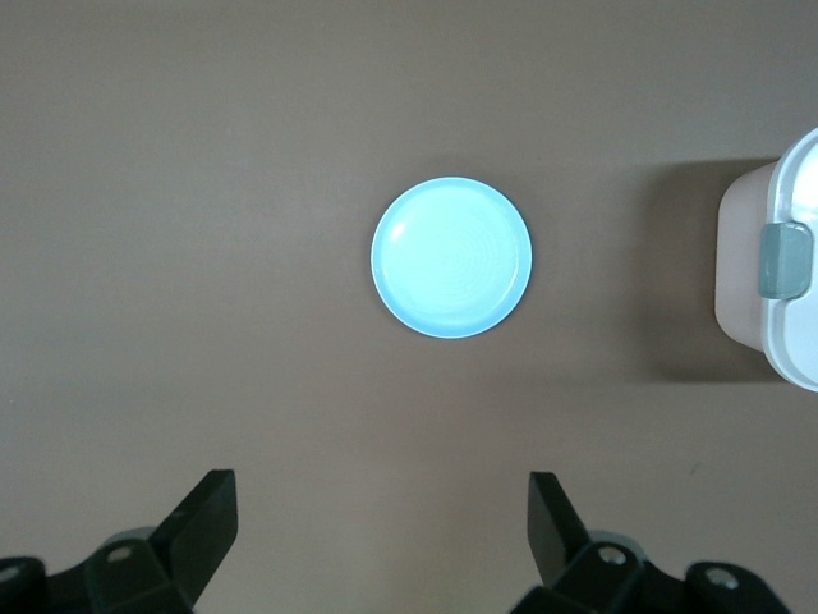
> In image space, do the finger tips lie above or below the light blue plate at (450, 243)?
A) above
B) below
B
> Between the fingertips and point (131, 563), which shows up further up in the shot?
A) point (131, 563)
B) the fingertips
B
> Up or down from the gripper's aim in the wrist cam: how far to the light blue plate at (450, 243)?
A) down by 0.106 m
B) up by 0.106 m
B
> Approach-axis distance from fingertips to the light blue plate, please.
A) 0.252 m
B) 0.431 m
B
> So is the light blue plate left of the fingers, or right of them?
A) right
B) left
A
